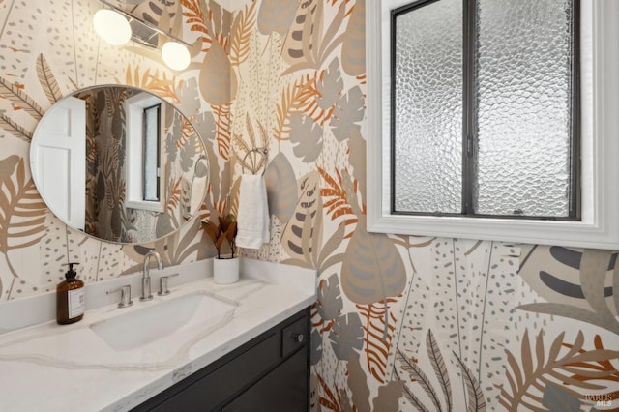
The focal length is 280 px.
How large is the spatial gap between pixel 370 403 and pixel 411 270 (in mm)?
625

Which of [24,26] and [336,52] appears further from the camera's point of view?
[336,52]

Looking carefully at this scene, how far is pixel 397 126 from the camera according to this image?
1.24 metres

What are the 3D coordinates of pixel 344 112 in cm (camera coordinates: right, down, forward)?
(16, -42, 126)

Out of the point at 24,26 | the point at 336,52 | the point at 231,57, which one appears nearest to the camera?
the point at 24,26

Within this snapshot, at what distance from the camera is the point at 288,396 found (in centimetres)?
117

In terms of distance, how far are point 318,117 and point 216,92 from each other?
2.14ft

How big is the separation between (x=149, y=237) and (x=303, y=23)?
1264 mm

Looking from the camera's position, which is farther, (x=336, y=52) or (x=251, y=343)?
(x=336, y=52)

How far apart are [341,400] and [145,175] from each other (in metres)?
1.37

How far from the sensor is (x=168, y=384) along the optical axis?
71cm

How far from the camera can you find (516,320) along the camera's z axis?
95 centimetres

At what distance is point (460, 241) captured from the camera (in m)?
1.03

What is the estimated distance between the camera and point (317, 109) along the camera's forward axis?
4.35ft

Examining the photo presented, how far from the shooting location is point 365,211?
3.99 feet

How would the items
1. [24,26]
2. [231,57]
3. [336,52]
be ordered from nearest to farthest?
[24,26] → [336,52] → [231,57]

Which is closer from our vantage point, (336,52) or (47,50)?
(47,50)

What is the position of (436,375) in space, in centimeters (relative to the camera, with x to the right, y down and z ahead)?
(49, 66, 108)

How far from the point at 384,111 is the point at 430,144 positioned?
0.25 m

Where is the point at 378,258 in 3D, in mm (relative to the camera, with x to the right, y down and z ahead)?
(298, 227, 1190)

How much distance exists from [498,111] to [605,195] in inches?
16.8

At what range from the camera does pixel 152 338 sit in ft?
3.62

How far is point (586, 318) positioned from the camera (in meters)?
0.86
